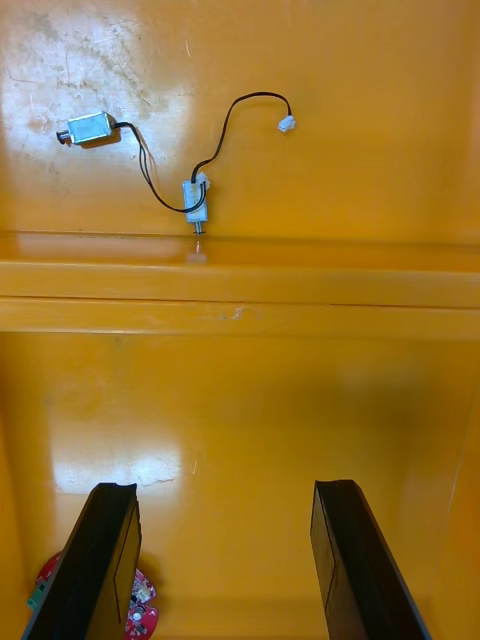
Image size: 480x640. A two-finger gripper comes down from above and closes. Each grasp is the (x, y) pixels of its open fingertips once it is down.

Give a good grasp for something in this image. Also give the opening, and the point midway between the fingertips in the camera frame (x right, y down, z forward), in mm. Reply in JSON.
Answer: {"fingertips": [[80, 95], [93, 165]], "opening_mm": 34, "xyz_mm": [-73, -92, 201]}

